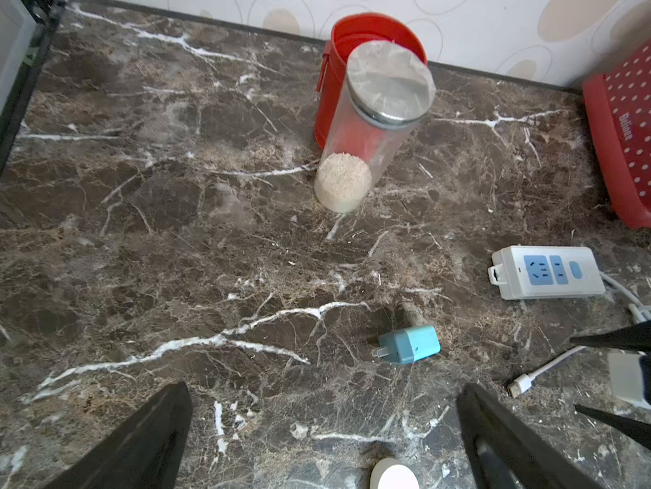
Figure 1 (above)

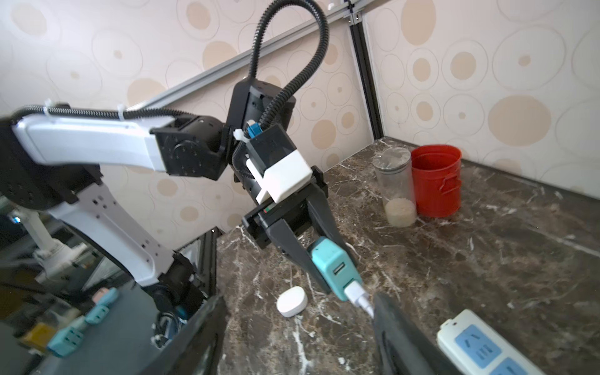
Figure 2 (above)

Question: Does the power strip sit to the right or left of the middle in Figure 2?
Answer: Right.

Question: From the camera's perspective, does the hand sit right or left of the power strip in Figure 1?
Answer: Left.

